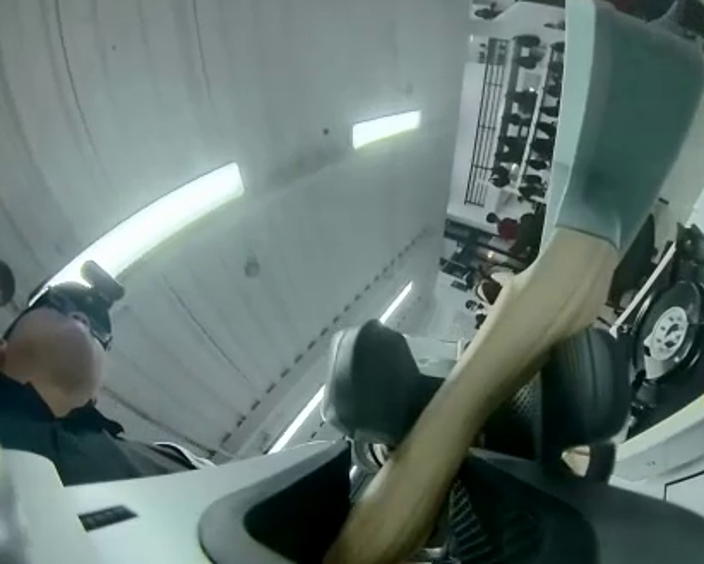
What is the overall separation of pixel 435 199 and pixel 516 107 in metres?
2.208

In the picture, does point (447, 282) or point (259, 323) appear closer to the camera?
point (259, 323)

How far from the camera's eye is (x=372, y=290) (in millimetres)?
3823

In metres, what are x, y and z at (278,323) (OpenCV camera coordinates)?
(-0.744, 0.398, 2.599)

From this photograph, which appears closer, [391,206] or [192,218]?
[192,218]

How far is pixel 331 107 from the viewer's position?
2.148 m

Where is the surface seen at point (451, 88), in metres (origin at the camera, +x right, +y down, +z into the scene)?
(1.382, -3.078, 3.462)

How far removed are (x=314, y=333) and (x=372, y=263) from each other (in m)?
1.271

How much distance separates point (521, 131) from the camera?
2537 mm

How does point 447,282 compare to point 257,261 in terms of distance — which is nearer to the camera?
point 257,261

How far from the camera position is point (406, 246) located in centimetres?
430.8

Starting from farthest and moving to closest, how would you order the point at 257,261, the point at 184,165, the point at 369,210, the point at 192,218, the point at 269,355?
the point at 369,210
the point at 269,355
the point at 257,261
the point at 184,165
the point at 192,218

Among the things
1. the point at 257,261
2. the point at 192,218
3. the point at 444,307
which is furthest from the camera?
the point at 444,307

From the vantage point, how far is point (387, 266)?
13.237ft

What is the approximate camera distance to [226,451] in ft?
7.287

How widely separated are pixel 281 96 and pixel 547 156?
2.858 meters

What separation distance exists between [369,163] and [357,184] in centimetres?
28.3

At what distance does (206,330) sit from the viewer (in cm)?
197.1

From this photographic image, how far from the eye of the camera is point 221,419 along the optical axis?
2283 millimetres

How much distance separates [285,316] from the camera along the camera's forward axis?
104.24 inches

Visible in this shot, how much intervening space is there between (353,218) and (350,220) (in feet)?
0.195

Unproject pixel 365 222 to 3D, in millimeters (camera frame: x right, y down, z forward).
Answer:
(156, -735, 3199)

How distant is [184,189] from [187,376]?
1.464 metres
